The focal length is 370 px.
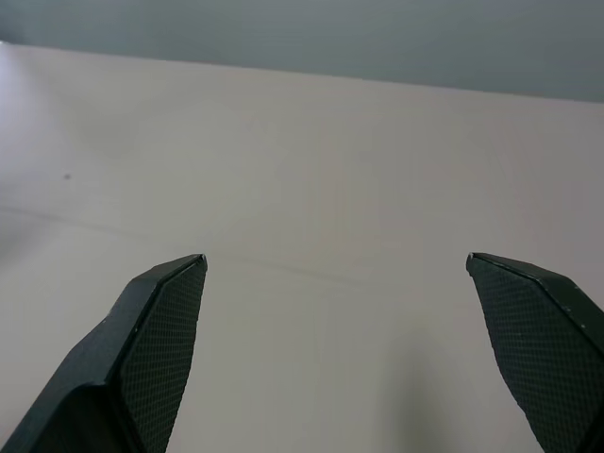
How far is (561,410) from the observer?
66mm

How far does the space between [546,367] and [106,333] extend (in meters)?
0.080

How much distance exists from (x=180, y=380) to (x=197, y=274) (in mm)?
26

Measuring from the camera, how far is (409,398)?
0.153 metres

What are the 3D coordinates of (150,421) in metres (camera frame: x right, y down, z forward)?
(-0.026, 0.034, 0.065)

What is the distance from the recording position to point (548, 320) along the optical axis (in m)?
0.069

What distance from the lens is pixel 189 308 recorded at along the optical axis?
3.44 inches

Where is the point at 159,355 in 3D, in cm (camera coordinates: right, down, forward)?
(-2.6, 2.4, 6.9)

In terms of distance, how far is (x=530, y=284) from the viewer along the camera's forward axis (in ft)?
0.245

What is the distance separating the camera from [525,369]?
7.6 centimetres

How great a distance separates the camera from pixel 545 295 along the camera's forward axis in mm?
71

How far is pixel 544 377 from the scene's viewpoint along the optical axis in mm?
70

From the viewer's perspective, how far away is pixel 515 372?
3.10 inches

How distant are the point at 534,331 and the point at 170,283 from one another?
0.074 meters

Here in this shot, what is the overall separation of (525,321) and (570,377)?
14 mm

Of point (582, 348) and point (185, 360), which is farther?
point (185, 360)

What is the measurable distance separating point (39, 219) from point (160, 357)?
0.305 m

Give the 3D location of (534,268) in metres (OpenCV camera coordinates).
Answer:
(0.052, 0.009, 0.081)
